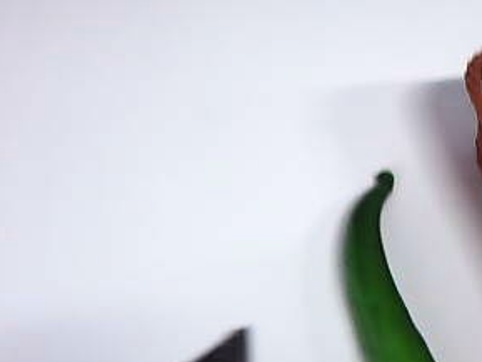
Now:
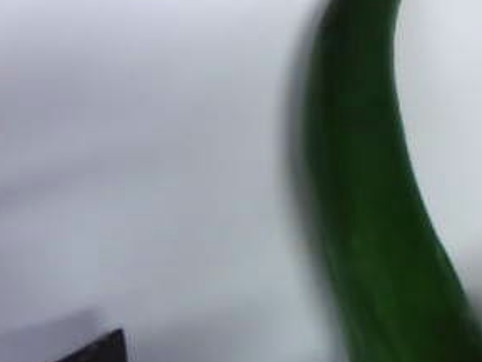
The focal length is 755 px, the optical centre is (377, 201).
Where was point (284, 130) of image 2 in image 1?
[327, 259]
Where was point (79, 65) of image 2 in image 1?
[246, 225]
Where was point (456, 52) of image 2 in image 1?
[400, 234]
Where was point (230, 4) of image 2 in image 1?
[306, 206]
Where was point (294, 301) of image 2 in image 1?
[331, 328]
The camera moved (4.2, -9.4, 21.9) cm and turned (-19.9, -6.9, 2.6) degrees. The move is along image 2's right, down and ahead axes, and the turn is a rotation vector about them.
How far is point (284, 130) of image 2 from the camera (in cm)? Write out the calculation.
Same point in image 1: (327, 259)
Lens distortion: small
Corrected for the turn = (327, 259) rotated by (19.9, 6.9, -2.6) degrees = (415, -8)
Shift in y = -8 - 130 = -138 px
Pixels from centre = -8 - 201 = -209 px
Depth = (focal length * move down - pixels from centre * move ahead) / shift = (755 * (-9.4) - (-209) * 21.9) / (-138) = (-7097 - (-4577.1)) / (-138) = -2519.9 / (-138) = 18.3 cm
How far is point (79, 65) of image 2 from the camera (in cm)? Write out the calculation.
Same point in image 1: (246, 225)
Lens distortion: small
Corrected for the turn = (246, 225) rotated by (19.9, 6.9, -2.6) degrees = (330, -40)
Shift in x = 330 - 79 = 251 px
Pixels from centre = 330 - 377 = -47 px
Depth = (focal length * move right - pixels from centre * move ahead) / shift = (755 * 4.2 - (-47) * 21.9) / 251 = (3171 - (-1029.3)) / 251 = 4200.3 / 251 = 16.7 cm
